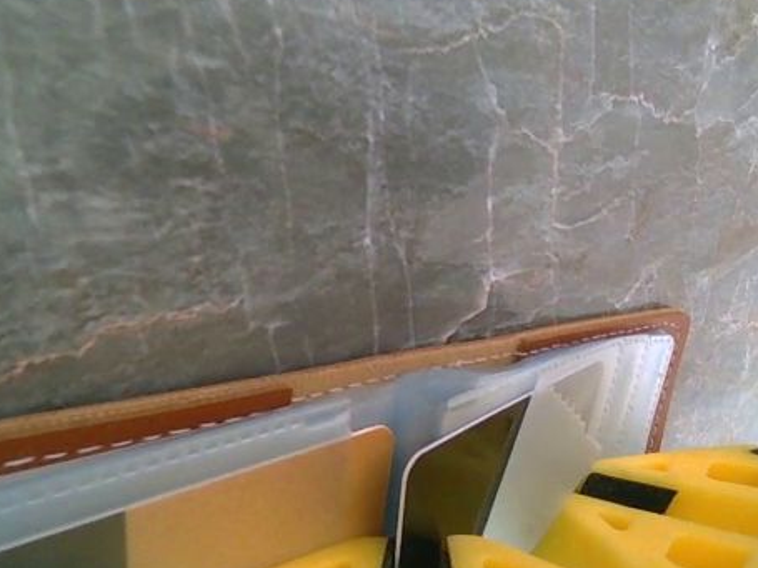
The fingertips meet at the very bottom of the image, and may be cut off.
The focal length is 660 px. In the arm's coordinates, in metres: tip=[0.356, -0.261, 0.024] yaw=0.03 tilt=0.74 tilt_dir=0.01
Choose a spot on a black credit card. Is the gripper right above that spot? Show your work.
Black credit card: pixel (457, 473)
Going straight down, the gripper lands at: (415, 565)
Gap right in the picture ≈ 0.007 m
Gap up in the picture ≈ 0.013 m
Picture right, in the arm's axes = (cos(yaw), sin(yaw)) = (cos(0.03), sin(0.03)) = (1.000, 0.030)
Picture up, in the arm's axes = (-sin(yaw), cos(yaw)) = (-0.030, 1.000)
Move = gap right × picture right + gap up × picture up = 0.007 × (1.000, 0.030) + 0.013 × (-0.030, 1.000) = (0.007, 0.013) m
New position = tip + move = (0.356, -0.261) + (0.007, 0.013) = (0.363, -0.248) m
Distance to move = √(0.007² + 0.013²) = 0.015 m
Lined up (within 0.02 m)? 0.015 < 0.02, so yes
